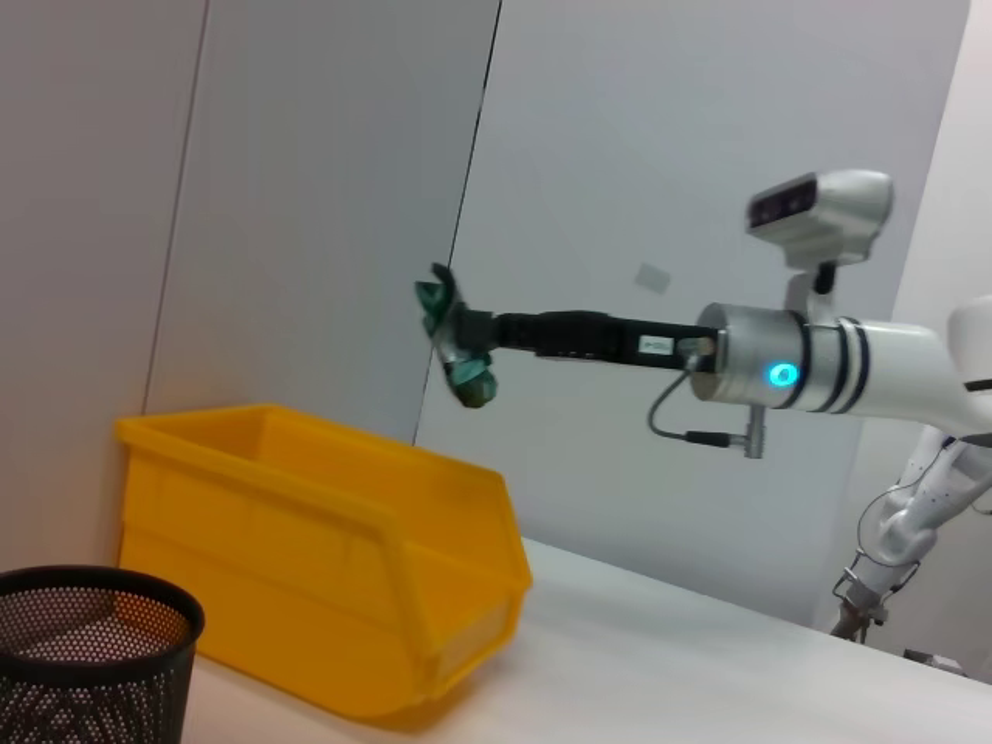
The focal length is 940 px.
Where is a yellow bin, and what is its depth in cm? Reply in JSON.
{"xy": [318, 535], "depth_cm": 48.5}
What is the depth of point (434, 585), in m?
0.592
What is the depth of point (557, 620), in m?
0.691
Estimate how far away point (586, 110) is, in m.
0.855
